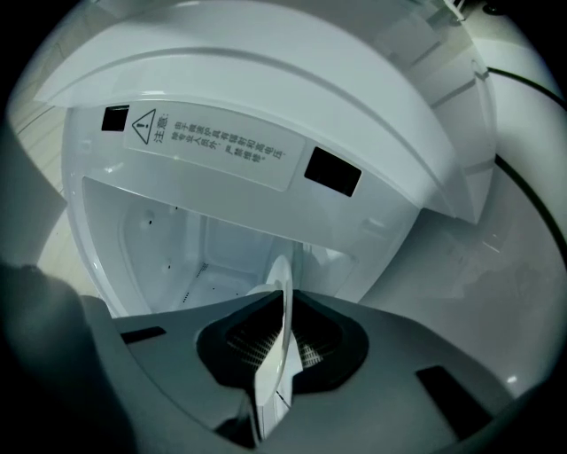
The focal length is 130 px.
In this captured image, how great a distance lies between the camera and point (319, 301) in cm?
8.0

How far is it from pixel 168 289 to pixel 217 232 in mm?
180

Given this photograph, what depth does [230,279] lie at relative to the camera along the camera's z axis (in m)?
0.352

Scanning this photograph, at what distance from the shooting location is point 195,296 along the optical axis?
0.846ft

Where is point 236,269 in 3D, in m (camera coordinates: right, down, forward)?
(-0.149, 0.132, 0.379)

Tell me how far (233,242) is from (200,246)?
0.087 m

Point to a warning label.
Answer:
(213, 143)

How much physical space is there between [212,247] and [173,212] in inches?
7.22

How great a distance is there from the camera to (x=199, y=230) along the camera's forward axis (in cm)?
28.7

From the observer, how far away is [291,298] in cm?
9.4

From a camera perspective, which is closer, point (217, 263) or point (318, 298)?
point (318, 298)

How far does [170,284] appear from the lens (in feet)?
0.654

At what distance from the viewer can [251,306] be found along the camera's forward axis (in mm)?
73

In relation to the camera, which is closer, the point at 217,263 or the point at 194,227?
the point at 194,227

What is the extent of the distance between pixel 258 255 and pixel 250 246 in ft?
0.124

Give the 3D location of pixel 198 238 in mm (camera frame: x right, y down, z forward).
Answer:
(-212, 33, 289)

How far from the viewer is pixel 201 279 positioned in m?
0.306

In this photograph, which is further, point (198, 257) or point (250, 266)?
point (250, 266)
